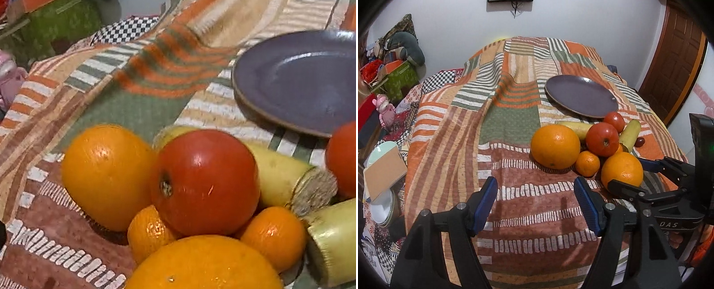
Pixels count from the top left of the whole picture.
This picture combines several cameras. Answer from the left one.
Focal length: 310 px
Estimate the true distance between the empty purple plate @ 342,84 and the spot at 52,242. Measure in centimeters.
Close to 26.1 centimetres.
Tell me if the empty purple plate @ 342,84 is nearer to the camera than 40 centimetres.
Yes.
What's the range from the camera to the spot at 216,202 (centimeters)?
About 11.7 centimetres.
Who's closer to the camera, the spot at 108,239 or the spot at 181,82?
The spot at 108,239.
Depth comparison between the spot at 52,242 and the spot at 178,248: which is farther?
The spot at 52,242 is further.
